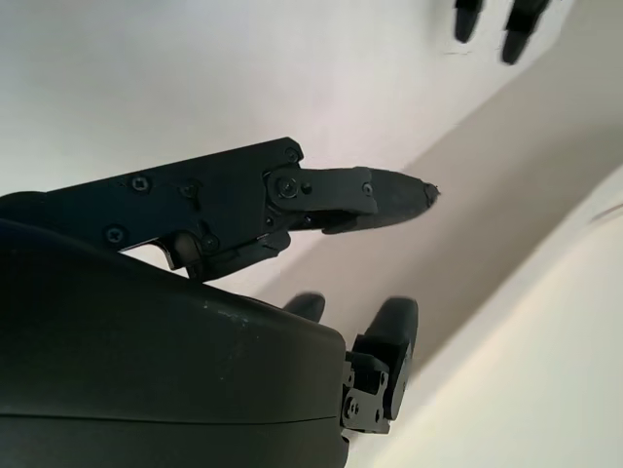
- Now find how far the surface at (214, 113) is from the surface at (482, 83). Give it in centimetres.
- 54.4 cm
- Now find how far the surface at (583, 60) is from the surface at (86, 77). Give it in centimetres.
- 87.1 cm
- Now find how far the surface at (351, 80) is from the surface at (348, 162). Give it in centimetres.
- 13.3 cm
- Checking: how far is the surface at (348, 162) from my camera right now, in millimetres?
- 539 mm
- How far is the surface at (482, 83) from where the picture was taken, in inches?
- 26.7 in
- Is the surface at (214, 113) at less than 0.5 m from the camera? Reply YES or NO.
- YES
